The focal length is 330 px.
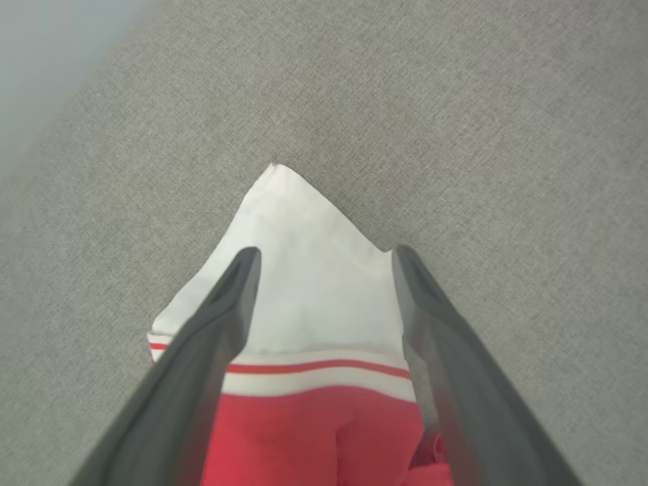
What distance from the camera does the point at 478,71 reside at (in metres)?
0.187

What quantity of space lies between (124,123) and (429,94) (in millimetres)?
206

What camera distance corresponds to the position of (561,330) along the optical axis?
17.2 cm

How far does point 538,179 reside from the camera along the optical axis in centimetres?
17.8

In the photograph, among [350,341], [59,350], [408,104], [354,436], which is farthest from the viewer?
[59,350]

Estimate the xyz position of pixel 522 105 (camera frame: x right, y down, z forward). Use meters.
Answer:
(0.116, -0.080, 0.182)

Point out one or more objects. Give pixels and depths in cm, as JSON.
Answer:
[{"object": "sleeve", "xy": [308, 223], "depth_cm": 19.0}]

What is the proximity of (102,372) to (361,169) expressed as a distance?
202 millimetres

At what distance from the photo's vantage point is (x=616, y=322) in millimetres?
170

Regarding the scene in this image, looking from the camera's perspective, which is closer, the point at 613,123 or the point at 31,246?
the point at 613,123

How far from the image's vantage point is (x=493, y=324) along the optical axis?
0.176m

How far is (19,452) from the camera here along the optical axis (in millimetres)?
215

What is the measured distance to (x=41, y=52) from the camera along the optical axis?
0.342 meters

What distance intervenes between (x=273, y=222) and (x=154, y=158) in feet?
0.318

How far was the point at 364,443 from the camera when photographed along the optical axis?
146 mm

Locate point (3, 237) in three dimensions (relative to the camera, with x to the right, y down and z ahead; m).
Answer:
(-0.235, -0.004, 0.242)

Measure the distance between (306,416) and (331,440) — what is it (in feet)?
0.048

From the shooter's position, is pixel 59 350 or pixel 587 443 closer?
pixel 587 443
